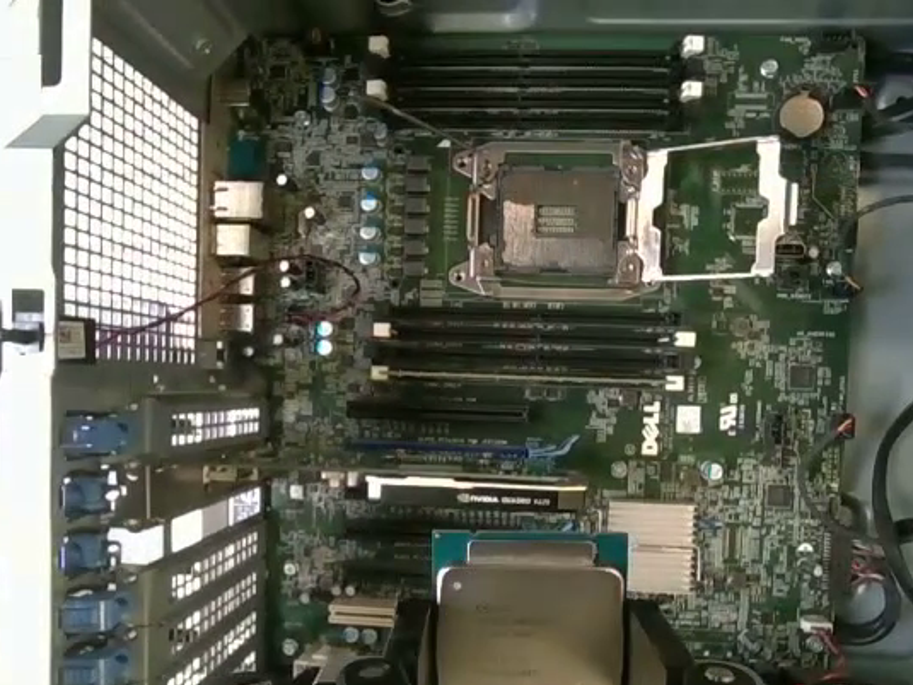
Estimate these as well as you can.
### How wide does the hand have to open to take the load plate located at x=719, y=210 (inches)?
It's about 2.9 in across.

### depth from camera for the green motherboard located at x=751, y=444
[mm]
Somewhere near 331 mm.

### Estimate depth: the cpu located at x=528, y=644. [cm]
The depth is 15.6 cm.

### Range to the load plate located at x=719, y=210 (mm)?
Depth: 325 mm.

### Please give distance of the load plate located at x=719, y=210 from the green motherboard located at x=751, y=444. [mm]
Roughly 115 mm.

